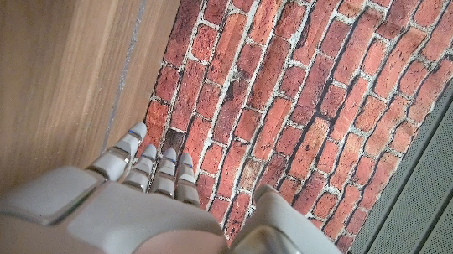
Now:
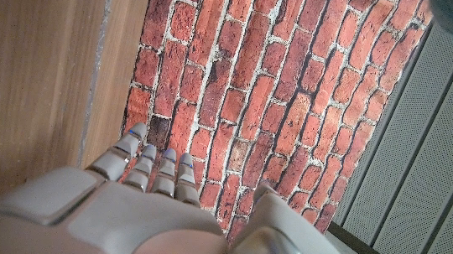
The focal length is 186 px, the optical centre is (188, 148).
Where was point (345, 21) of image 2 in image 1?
[370, 49]
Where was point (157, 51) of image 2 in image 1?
[177, 69]
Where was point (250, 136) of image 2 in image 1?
[263, 156]
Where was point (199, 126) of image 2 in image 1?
[212, 141]
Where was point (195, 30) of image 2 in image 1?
[215, 51]
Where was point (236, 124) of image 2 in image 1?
[249, 143]
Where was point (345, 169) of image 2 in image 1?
[365, 200]
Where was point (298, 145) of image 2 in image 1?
[313, 170]
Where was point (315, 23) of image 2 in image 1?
[337, 49]
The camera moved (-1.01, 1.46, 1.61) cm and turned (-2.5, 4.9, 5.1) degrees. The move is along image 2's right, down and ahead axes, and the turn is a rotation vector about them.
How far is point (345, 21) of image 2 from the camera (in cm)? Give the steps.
Match in image 1: (370, 49)
Lens distortion: small, but non-square pixels can throw off triangulation
Estimated depth ≈ 54.7 cm
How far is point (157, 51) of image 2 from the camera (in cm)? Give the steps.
Match in image 1: (177, 69)
Lens distortion: small, but non-square pixels can throw off triangulation
Estimated depth ≈ 50.1 cm
